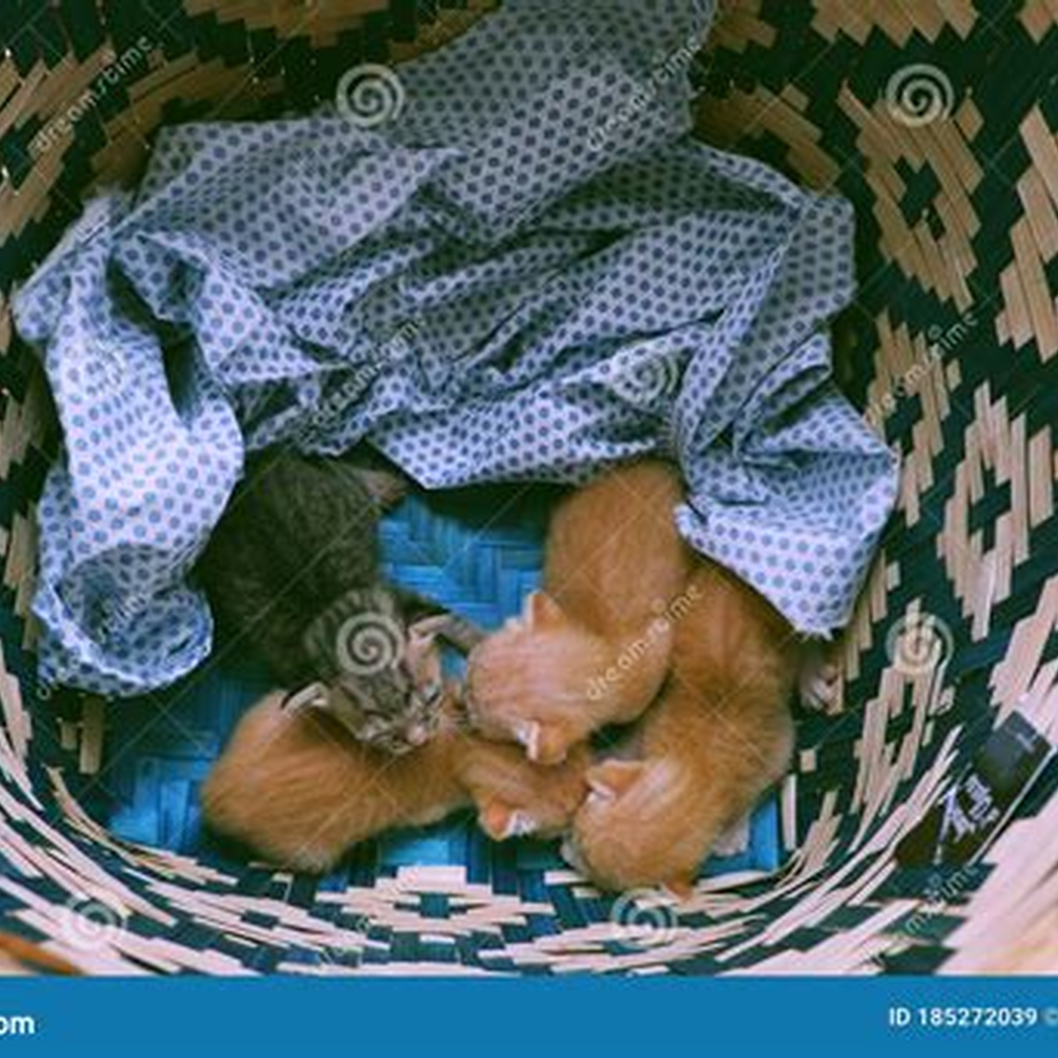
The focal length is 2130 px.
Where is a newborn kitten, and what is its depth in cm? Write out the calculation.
Pixel: (372, 787)
Edge pixels: (205, 787), (586, 790)
Apparent span = √((586 − 205)² + (790 − 787)²) = 381 px
Physical span ≈ 13.9 cm
Depth = focal length × physical span ÷ apparent span = 2130 × 13.9 ÷ 381 = 77.7 cm
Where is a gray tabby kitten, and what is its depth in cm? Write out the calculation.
Pixel: (329, 595)
Edge pixels: (249, 465), (422, 740)
Apparent span = √((422 − 249)² + (740 − 465)²) = 325 px
Physical span ≈ 12.1 cm
Depth = focal length × physical span ÷ apparent span = 2130 × 12.1 ÷ 325 = 79.3 cm
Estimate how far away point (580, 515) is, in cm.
80.7
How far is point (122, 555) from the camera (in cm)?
76.3
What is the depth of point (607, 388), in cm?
81.7
